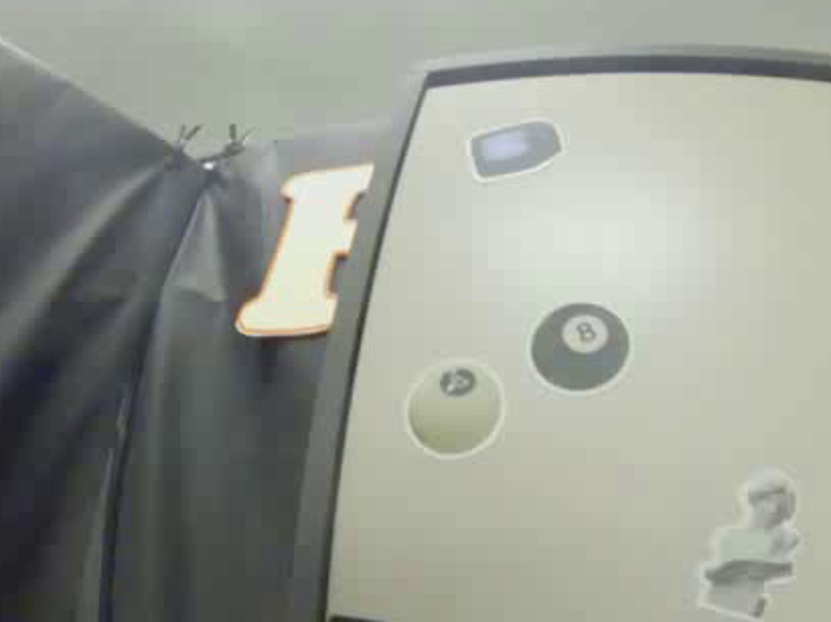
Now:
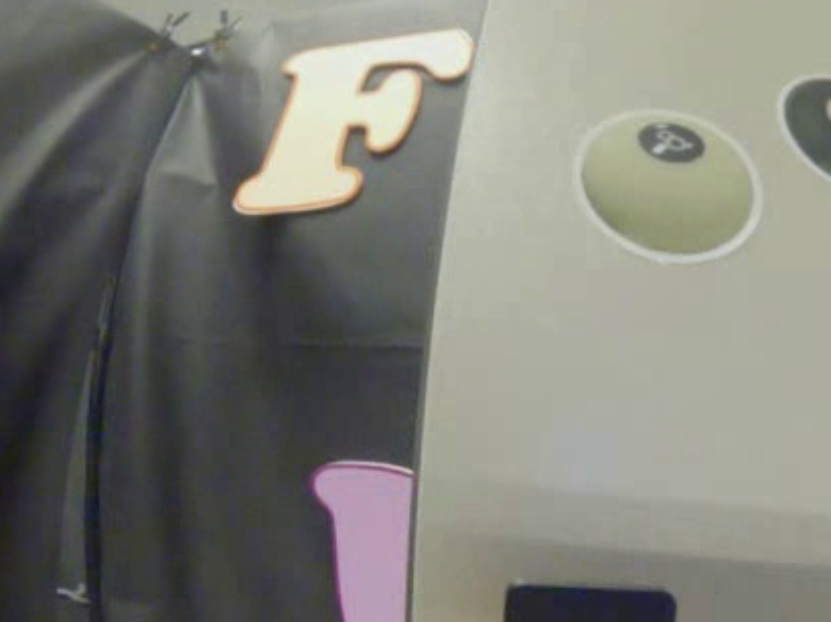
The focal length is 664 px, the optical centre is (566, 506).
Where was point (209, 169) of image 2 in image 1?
[218, 285]
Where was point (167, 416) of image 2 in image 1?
[176, 514]
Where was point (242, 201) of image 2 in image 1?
[243, 322]
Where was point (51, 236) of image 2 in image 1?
[78, 340]
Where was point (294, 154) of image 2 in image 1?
[288, 280]
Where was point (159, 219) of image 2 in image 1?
[173, 331]
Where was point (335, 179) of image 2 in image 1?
[321, 305]
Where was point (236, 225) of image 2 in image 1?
[239, 342]
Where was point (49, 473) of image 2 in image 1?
[70, 555]
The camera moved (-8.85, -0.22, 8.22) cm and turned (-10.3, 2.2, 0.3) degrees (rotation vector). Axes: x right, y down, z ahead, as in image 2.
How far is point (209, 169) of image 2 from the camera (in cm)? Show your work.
Same point in image 1: (218, 285)
Lens distortion: too large to triangulate
Depth ~ 66.9 cm
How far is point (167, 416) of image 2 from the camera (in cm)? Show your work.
Same point in image 1: (176, 514)
Lens distortion: too large to triangulate
Depth ~ 70.5 cm
